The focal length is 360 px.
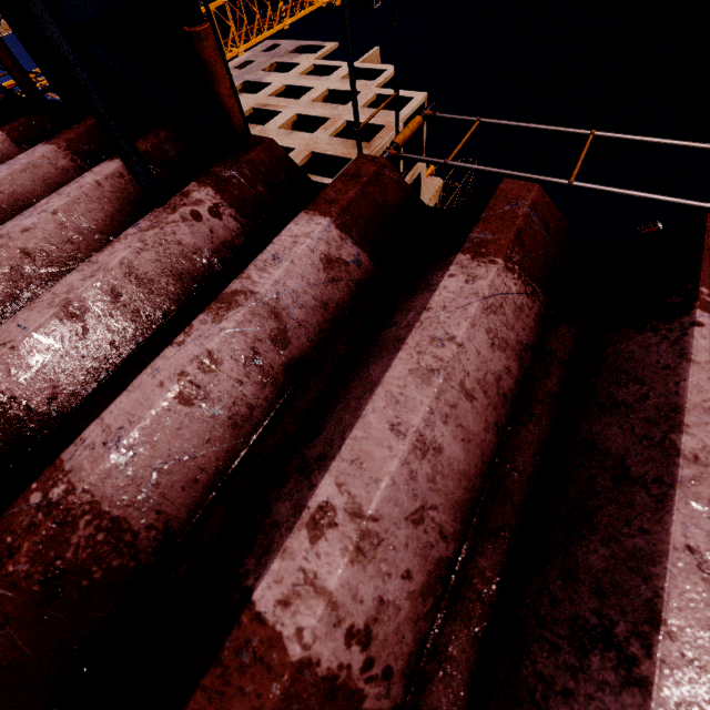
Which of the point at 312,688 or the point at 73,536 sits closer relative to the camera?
the point at 312,688

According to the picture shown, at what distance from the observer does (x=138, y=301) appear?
1.07 meters

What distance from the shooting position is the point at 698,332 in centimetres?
70

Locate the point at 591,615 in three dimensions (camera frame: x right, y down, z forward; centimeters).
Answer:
(35, 38, 52)

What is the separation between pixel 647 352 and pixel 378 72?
34.0 metres

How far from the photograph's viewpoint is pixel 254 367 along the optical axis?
2.85 feet

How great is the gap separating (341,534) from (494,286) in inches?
25.0

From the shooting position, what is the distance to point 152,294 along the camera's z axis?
3.58ft

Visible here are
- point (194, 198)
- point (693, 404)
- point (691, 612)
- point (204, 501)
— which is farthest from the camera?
point (194, 198)

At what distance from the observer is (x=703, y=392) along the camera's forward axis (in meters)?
0.63

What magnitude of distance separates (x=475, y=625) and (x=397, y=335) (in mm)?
559

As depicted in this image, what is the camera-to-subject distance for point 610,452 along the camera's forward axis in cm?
66

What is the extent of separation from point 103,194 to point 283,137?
24923mm

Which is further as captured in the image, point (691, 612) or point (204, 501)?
point (204, 501)

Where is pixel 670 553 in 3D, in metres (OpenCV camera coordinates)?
(0.45, 0.28, 0.51)

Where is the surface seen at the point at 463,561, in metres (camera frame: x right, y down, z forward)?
(0.20, 0.38, 0.65)

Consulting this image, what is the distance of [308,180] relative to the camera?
1.45 metres

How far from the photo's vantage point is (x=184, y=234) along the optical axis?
1.17m

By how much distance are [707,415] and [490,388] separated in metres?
0.35

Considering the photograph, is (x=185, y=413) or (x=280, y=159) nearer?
(x=185, y=413)

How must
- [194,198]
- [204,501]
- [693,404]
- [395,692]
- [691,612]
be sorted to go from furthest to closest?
[194,198]
[204,501]
[693,404]
[395,692]
[691,612]

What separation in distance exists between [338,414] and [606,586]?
517 mm

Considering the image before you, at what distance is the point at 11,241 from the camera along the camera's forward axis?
1211 mm
